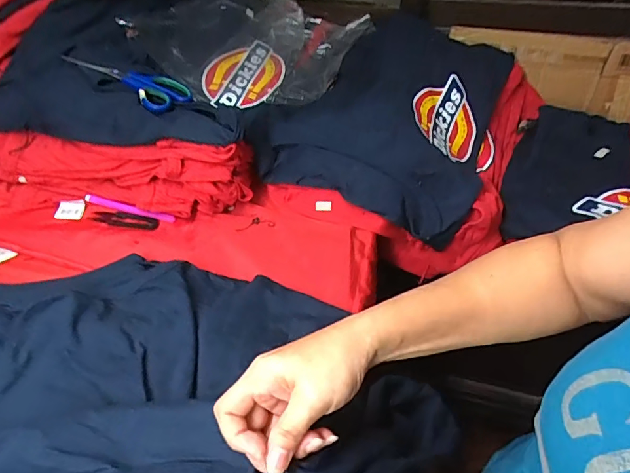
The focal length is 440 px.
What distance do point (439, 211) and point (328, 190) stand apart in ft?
0.531

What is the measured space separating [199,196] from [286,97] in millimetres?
231

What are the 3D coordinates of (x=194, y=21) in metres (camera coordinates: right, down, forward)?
(-0.216, -0.387, 0.794)

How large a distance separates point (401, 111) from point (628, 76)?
52.6cm

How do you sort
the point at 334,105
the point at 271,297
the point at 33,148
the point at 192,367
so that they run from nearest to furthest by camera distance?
1. the point at 192,367
2. the point at 271,297
3. the point at 33,148
4. the point at 334,105

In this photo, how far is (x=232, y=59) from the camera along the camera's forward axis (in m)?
0.766

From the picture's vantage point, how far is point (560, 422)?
22.8cm

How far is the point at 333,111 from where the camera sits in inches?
27.28

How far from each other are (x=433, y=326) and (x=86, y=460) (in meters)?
0.286

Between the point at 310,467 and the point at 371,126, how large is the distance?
47.9 cm

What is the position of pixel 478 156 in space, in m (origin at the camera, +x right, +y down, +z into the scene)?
(0.289, -0.142, 0.781)

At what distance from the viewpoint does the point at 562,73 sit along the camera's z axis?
0.943 m

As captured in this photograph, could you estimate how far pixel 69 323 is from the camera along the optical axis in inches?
17.24

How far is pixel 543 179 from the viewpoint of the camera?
0.754m

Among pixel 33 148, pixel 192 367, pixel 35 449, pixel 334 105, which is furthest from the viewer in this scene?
pixel 334 105

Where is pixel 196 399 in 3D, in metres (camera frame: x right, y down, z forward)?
(-0.102, 0.140, 0.379)

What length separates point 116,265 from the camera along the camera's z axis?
513mm

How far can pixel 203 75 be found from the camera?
740 mm

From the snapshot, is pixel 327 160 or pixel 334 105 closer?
pixel 327 160

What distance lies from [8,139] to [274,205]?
37.9cm

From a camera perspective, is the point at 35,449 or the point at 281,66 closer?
the point at 35,449

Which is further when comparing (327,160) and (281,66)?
(281,66)

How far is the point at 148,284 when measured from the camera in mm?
481
